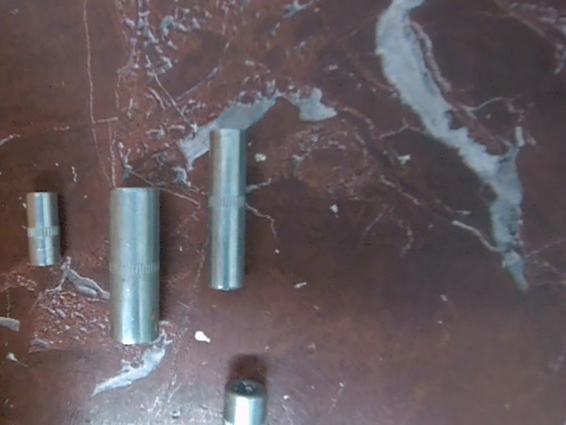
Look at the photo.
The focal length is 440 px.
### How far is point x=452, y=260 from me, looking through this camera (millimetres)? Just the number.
156

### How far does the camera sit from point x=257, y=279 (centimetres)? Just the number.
15.3

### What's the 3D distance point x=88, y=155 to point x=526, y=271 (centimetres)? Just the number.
14.4

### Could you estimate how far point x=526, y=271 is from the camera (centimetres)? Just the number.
15.8

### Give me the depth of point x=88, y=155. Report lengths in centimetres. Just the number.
14.8

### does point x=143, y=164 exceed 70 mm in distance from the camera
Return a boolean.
true

